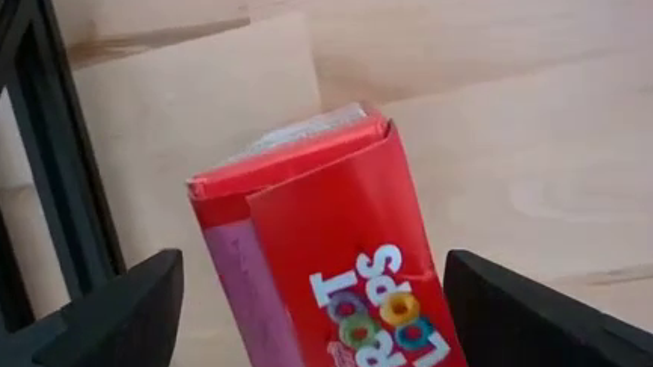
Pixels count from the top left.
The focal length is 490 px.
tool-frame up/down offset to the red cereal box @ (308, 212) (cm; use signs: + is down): -2.0
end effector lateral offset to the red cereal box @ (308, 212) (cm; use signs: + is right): -0.4
